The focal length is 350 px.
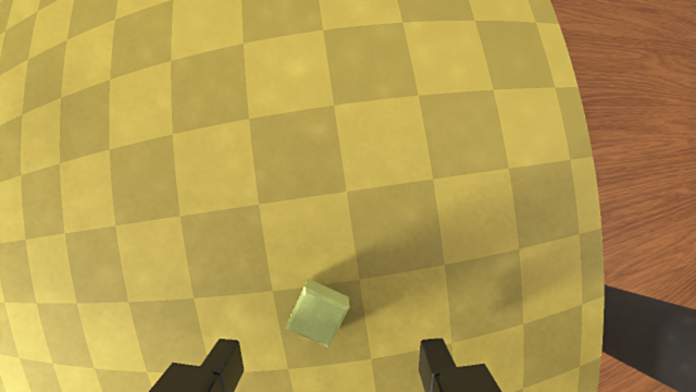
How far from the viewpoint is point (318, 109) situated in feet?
0.495

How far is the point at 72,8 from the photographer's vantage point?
149 millimetres

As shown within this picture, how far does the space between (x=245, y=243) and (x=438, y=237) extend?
0.085m

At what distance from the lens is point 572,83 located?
0.155m

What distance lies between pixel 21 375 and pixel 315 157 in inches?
9.84

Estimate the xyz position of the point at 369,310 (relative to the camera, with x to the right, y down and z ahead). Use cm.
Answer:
(0.9, 5.1, 14.9)

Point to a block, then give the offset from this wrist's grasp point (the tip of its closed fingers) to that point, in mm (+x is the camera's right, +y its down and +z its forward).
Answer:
(318, 313), offset (-4, -18, 3)

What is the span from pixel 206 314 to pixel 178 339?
0.85 inches

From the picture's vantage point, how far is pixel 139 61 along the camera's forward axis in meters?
0.149

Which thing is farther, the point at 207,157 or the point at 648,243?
the point at 648,243

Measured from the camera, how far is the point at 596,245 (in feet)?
0.501

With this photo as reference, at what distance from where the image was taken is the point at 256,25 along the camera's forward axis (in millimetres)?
152

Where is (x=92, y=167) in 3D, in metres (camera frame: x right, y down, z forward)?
(-0.132, -0.015, 0.147)

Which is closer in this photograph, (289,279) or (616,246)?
(289,279)

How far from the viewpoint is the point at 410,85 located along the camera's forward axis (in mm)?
152

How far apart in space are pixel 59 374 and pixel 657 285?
1.435 meters

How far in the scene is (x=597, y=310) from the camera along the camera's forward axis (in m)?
0.152
